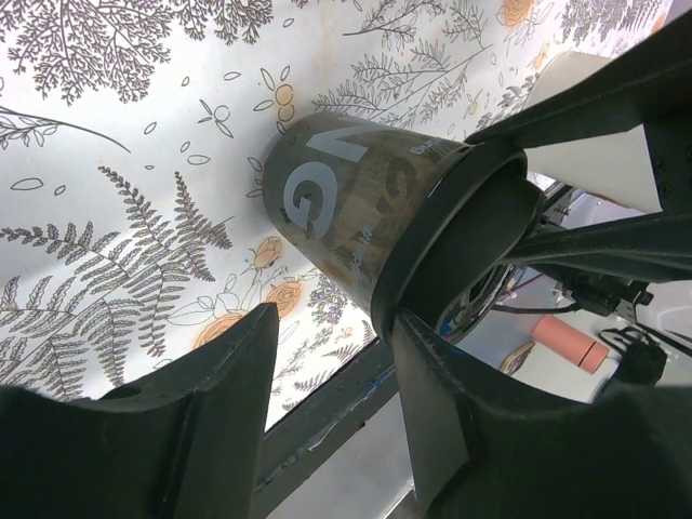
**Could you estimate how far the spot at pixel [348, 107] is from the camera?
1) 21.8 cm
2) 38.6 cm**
1

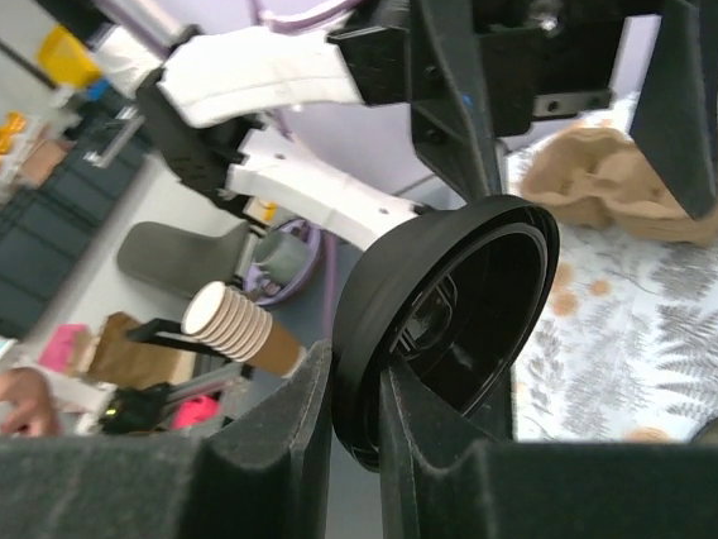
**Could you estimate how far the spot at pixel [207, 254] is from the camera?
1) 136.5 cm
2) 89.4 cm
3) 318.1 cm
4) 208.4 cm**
4

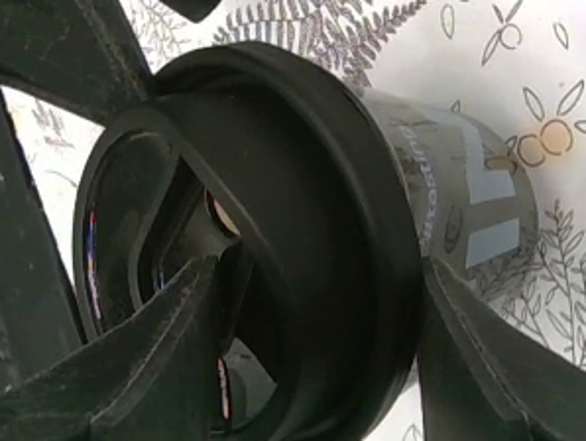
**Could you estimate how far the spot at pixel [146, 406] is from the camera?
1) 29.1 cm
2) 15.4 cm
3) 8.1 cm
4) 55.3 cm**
3

